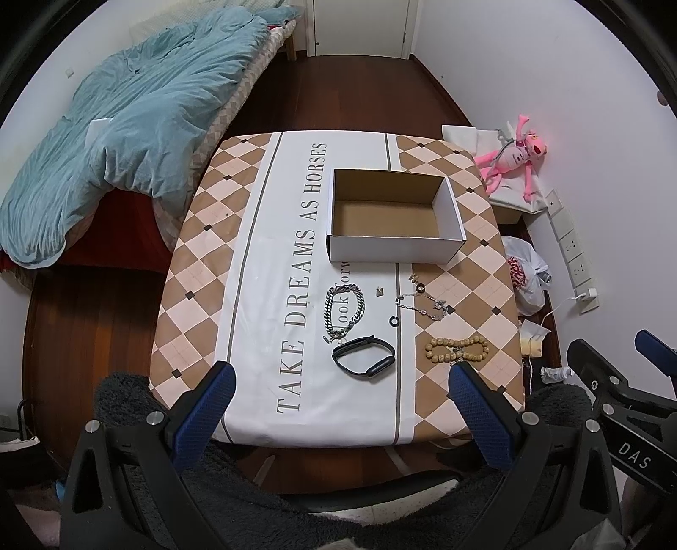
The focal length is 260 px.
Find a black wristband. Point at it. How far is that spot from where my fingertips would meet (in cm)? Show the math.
Where the fingertips would meet: at (339, 355), depth ≈ 13.1 cm
Black wristband: at (360, 342), depth ≈ 32.6 cm
Forward = object depth - fingertip depth = 32.6 - 13.1 = 19.5 cm
Right of the fingertips ≈ 2.7 cm
Down from the fingertips ≈ 3.6 cm
Distance = √(forward² + right² + down²) = √(19.5² + 2.7² + 3.6²) = 20.0 cm
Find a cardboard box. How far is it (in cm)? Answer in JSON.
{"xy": [384, 216], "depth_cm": 40.2}
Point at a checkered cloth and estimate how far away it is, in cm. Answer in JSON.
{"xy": [476, 285], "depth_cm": 36.2}
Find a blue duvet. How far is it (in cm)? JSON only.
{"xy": [151, 136], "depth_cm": 33.9}
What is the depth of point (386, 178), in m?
0.364
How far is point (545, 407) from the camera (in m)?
0.296
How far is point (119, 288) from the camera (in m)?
0.834
